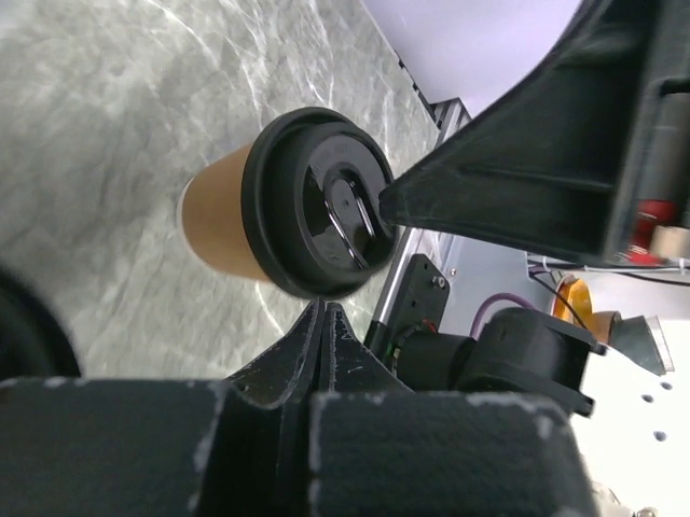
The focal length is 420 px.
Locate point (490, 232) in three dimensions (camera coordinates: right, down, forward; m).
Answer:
(0.051, -0.010, 0.148)

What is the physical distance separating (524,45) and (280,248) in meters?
0.35

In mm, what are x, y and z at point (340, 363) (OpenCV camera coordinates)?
(-1, 22, 91)

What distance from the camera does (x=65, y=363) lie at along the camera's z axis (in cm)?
10.6

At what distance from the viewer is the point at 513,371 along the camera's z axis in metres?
0.27

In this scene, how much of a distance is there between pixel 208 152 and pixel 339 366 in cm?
19.9

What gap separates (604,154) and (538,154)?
0.02 m

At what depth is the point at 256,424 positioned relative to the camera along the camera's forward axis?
0.04 metres

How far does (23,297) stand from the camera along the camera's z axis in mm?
103

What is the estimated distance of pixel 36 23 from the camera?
0.615 feet

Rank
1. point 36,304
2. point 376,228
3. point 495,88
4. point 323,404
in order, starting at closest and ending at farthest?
point 323,404
point 36,304
point 376,228
point 495,88

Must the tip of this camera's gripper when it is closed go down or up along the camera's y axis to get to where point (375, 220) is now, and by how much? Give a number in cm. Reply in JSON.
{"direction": "up", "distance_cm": 3.7}

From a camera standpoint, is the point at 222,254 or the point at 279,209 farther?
the point at 222,254

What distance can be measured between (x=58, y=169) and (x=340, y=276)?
14.0cm

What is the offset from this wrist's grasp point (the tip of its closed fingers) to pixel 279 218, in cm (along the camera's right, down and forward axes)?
(-1.9, -3.4, 1.4)

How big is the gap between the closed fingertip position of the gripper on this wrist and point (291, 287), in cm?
3.2

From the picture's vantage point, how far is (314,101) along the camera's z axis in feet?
1.03

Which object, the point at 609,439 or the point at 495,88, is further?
the point at 495,88

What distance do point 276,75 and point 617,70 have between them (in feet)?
0.73

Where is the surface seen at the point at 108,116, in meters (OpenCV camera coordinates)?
(-0.118, -0.072, 0.209)

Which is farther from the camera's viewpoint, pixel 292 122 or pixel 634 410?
pixel 634 410

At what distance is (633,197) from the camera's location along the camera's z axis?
118 mm

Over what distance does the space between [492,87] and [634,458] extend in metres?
0.36

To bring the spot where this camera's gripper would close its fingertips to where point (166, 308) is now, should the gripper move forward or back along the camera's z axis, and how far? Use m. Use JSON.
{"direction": "forward", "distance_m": 0.081}

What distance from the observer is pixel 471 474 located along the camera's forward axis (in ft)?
0.10

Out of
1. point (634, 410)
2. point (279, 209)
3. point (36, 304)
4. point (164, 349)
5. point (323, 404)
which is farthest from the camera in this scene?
point (634, 410)

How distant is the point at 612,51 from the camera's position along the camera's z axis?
0.11 metres
